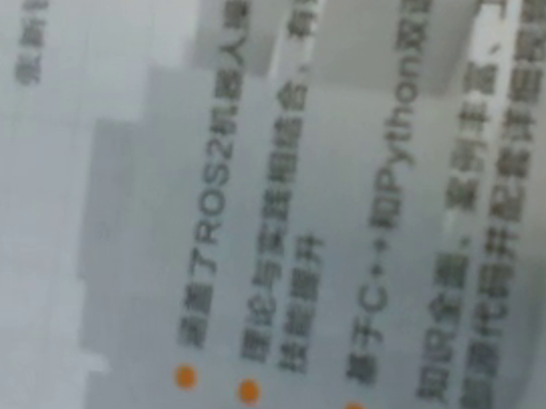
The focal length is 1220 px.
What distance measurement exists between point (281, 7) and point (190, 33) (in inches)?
0.47

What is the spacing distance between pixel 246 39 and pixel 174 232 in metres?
0.023

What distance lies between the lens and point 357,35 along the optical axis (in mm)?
132

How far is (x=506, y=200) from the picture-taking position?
12.3 centimetres

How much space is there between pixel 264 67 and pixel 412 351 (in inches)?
1.41

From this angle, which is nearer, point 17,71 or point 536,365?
point 536,365

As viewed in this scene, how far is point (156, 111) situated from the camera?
143 mm

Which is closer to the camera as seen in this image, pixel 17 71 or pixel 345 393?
pixel 345 393

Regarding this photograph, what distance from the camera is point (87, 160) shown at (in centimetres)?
14.7

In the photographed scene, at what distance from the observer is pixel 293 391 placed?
133mm

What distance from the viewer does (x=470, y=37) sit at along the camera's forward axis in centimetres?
12.5

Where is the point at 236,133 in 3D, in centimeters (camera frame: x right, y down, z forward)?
(-0.4, -0.8, 13.8)

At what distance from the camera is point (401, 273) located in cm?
12.8

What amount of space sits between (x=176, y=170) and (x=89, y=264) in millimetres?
16

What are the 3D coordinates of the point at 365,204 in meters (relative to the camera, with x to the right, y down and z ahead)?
(0.010, 0.000, 0.130)

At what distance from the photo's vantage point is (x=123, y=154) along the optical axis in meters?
0.145

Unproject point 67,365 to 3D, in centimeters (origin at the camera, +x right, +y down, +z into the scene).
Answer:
(-2.4, 1.9, 14.6)

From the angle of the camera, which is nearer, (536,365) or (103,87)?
(536,365)

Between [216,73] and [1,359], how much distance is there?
0.044 metres

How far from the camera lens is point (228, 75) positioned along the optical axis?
139mm
